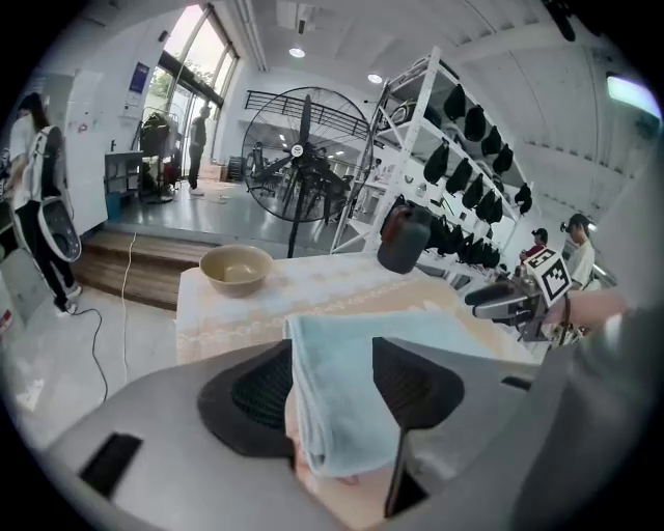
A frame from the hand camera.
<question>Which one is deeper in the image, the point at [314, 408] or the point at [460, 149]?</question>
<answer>the point at [460, 149]</answer>
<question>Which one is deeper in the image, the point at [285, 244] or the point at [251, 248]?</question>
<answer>the point at [285, 244]</answer>
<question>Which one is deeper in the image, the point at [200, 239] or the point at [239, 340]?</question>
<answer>the point at [200, 239]</answer>
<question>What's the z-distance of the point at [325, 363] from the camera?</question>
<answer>17.7 cm</answer>
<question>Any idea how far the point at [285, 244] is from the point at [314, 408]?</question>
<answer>150.1 cm</answer>
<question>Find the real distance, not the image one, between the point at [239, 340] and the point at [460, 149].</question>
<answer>134.2 cm</answer>
